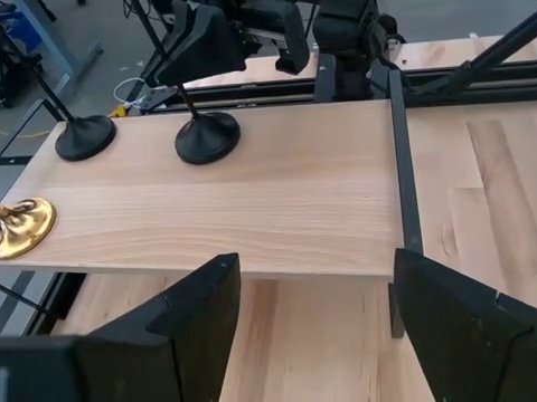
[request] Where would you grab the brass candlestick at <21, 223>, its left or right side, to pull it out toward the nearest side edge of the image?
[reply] left
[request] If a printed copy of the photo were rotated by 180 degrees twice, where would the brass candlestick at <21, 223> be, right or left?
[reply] left
